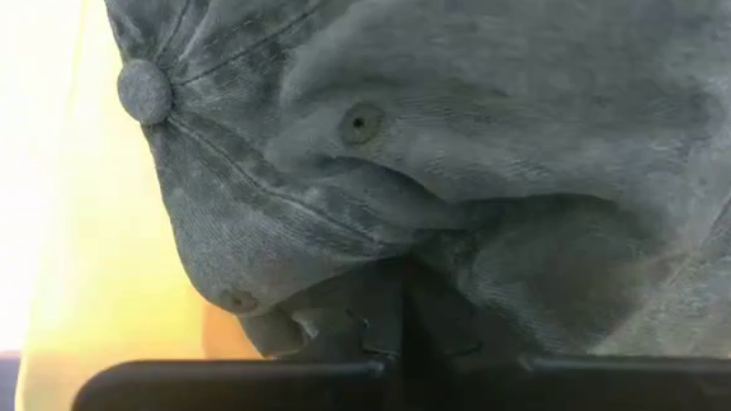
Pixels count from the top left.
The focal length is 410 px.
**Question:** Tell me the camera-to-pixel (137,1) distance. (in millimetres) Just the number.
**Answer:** 92

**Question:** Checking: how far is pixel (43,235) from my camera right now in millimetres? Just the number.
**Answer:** 173

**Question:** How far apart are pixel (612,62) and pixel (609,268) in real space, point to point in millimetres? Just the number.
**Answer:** 40

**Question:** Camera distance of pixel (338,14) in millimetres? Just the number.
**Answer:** 80

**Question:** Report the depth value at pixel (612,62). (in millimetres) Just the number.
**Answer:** 74

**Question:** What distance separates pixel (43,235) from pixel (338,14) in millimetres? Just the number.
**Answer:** 170

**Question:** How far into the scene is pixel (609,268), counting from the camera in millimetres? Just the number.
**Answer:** 83

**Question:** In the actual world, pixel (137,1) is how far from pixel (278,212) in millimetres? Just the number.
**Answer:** 58

